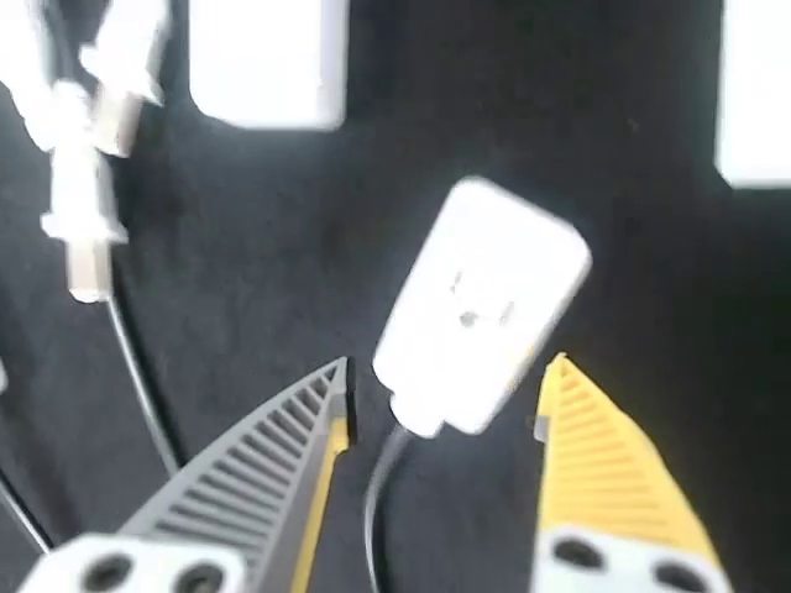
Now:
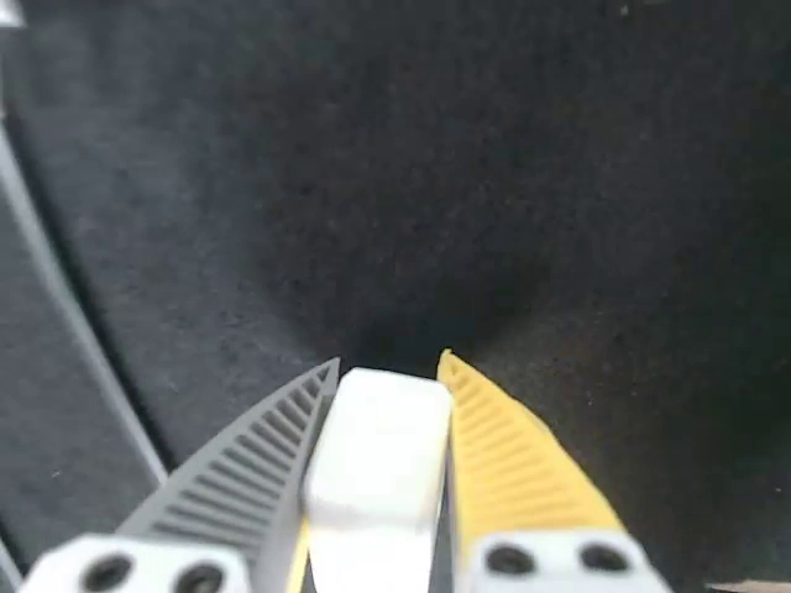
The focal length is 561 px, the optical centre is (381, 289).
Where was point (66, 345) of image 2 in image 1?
[160, 464]
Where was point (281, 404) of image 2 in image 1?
on the gripper
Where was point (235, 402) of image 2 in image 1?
hidden
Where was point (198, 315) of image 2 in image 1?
hidden
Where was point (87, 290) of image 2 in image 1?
[173, 419]
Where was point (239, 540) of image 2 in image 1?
on the gripper
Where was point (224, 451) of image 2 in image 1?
on the gripper
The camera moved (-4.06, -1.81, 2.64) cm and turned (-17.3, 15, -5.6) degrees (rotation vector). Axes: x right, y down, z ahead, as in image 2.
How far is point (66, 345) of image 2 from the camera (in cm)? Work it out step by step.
In image 1: (160, 464)
Lens distortion: small
With the camera's turn undone = (160, 464) rotated by (17.3, -15, 5.6) degrees = (-29, 269)
Disparity in x = -29 - 66 = -95 px
Pixels from centre = -29 - 381 = -410 px
Depth = (focal length × move right - pixels from centre × move ahead) / disparity = (561 × (-4.06) - (-410) × 2.64) / (-95) = (-2277.66 - (-1082.4)) / (-95) = -1195.26 / (-95) = 12.6 cm
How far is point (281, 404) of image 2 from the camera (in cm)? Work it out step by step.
In image 1: it moves with the camera, so can't triangulate
Depth ≈ 10.7 cm
